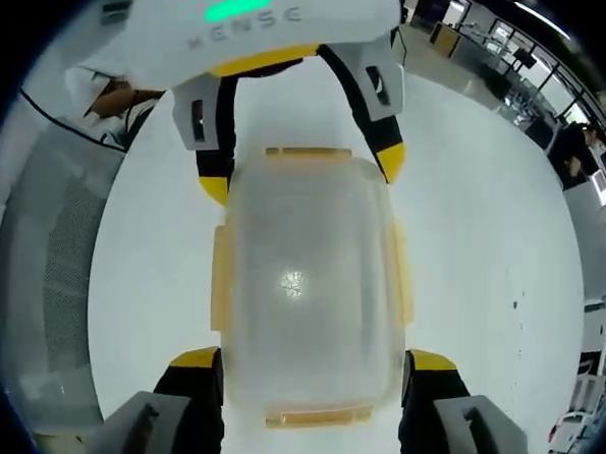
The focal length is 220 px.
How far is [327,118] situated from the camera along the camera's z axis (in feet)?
0.870

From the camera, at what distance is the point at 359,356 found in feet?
0.420

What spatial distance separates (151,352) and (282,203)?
20.1 centimetres

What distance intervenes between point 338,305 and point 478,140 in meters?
0.413

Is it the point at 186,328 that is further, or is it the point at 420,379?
the point at 186,328

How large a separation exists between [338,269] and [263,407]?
12.1 centimetres

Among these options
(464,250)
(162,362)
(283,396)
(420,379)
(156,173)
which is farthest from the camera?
(156,173)

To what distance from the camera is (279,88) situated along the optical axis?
29.6 centimetres

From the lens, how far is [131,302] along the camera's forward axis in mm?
168

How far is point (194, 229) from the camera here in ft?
0.660

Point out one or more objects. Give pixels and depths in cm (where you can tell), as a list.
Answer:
- clear plastic food container (308, 282)
- white table (493, 251): 20.2 cm

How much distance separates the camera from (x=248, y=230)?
152 millimetres

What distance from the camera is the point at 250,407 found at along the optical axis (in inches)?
4.48

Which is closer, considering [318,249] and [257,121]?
[318,249]

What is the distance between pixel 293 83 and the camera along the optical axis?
30.1 cm

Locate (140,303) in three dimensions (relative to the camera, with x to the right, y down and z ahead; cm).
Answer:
(-17.5, 7.6, 16.9)

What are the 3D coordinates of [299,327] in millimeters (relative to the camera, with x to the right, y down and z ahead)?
(-2, 68, 135)

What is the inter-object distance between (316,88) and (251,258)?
298 millimetres
